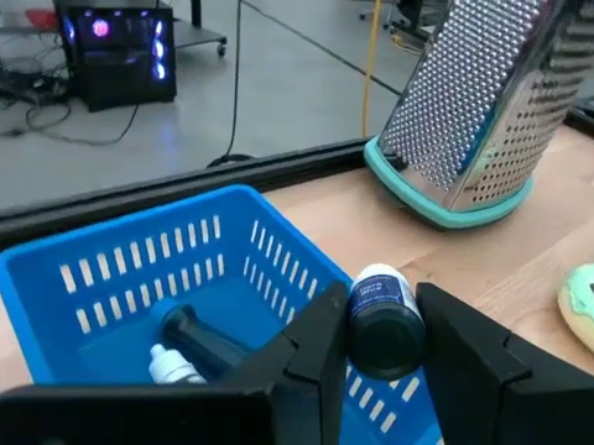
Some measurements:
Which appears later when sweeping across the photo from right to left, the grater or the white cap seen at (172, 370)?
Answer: The white cap.
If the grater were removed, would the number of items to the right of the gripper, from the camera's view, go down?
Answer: Yes.
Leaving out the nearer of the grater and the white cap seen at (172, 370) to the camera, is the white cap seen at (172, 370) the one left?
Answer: No.
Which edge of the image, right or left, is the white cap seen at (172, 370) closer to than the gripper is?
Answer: Left.
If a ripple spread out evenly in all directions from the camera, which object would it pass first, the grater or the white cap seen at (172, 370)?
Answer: The white cap.
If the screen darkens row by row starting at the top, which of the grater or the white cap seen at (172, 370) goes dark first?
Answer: The grater.
